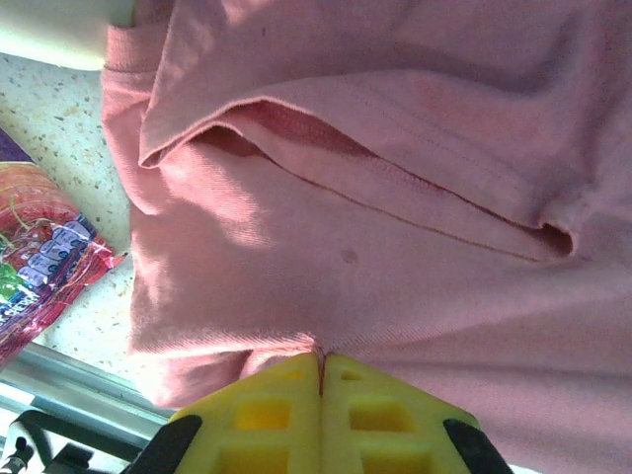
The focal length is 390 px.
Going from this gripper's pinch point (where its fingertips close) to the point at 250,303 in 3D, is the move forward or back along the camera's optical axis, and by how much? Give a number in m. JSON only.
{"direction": "forward", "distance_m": 0.029}

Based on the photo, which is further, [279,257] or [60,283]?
[60,283]

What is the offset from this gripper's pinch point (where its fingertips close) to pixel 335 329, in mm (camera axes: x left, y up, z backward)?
(-5, 6, -23)

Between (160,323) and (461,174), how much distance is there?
12.5 cm

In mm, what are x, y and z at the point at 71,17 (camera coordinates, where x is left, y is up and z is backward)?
(87, 78, -136)

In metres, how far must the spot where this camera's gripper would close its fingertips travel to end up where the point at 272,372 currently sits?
0.018

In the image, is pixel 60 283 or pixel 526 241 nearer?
pixel 526 241

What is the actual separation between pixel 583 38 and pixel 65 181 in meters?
0.251

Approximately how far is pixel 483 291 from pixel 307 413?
99 millimetres

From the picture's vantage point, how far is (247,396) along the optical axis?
0.070 meters

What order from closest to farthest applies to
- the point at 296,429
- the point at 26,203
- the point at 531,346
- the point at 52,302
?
1. the point at 296,429
2. the point at 531,346
3. the point at 26,203
4. the point at 52,302

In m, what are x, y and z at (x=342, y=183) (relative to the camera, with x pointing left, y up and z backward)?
(-0.010, 0.021, -0.151)

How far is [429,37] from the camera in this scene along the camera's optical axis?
0.527 feet

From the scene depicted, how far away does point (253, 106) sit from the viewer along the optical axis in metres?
0.146

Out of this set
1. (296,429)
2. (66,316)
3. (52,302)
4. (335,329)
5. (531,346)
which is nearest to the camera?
(296,429)

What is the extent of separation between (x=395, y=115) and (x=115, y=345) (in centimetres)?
19.9

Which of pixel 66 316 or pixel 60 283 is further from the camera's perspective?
pixel 66 316

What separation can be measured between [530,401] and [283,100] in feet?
0.480

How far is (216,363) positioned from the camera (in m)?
0.136

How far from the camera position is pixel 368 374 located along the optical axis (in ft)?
0.258

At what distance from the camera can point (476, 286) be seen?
0.461 ft

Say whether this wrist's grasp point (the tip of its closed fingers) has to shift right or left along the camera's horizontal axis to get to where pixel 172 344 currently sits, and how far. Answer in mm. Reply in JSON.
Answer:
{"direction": "left", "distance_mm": 46}

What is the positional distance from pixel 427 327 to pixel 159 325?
8.9 centimetres

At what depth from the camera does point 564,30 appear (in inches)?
6.21

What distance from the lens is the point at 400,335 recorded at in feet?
0.405

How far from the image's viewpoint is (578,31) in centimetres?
15.7

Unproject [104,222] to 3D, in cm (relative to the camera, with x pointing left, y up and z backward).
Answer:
(11.3, 0.7, -20.4)
